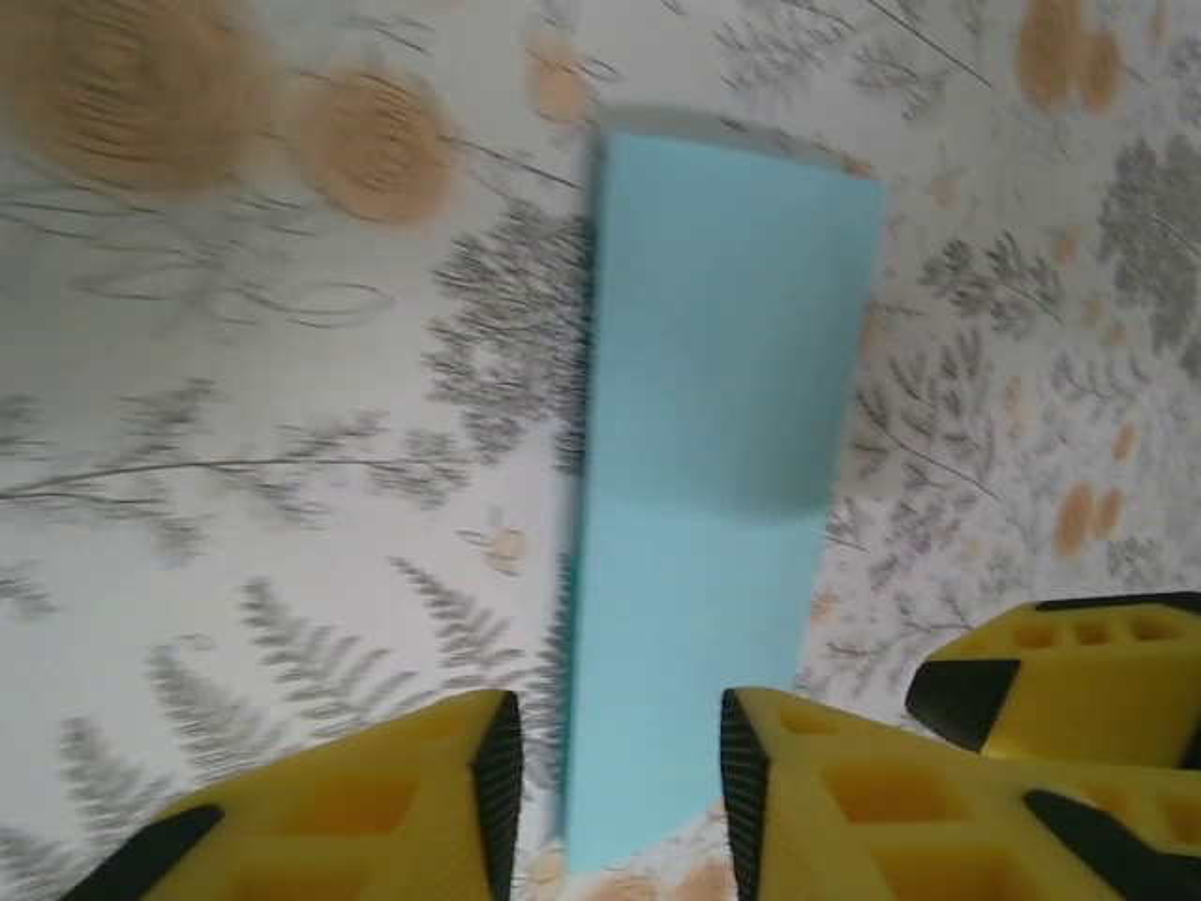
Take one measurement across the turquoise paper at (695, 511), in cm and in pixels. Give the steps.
Real size ≈ 20.6 cm
Edge pixels: (648, 844), (747, 153)
Size in the image = sqrt((747 - 648)^2 + (844 - 153)^2) = 698 px
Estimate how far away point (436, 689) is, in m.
0.172
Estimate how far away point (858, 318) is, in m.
0.232
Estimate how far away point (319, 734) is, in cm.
15.8
